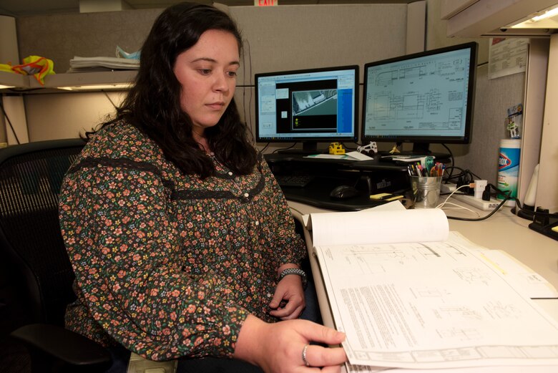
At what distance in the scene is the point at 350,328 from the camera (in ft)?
1.40

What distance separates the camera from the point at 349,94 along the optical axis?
4.99 feet

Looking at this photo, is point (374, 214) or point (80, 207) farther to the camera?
point (374, 214)

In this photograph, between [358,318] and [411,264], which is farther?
[411,264]

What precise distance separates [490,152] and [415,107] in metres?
0.28

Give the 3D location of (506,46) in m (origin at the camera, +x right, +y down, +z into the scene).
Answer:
(0.67, -0.41, 1.10)

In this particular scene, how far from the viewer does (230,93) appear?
34.0 inches

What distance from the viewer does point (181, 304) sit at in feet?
1.69

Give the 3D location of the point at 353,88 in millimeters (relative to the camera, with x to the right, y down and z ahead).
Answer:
(302, -400, 1516)

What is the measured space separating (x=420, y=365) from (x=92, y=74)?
1.61m

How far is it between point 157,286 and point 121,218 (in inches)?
4.9

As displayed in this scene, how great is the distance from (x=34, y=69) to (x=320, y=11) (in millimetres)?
1280

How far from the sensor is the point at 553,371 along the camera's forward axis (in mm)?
364

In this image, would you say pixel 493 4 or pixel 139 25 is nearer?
pixel 493 4

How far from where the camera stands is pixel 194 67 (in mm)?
772

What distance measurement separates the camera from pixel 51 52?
6.06 feet

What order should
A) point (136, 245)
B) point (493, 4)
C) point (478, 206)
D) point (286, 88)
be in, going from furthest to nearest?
point (286, 88) → point (478, 206) → point (493, 4) → point (136, 245)

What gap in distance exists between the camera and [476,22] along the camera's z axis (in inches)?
29.8

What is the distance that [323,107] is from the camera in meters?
1.57

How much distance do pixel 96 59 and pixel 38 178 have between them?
92cm

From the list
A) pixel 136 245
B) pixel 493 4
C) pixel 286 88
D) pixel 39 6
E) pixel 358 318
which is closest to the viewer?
pixel 358 318

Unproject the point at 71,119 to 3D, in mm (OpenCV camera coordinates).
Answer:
(-1049, -336, 1873)

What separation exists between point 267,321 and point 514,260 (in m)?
0.52
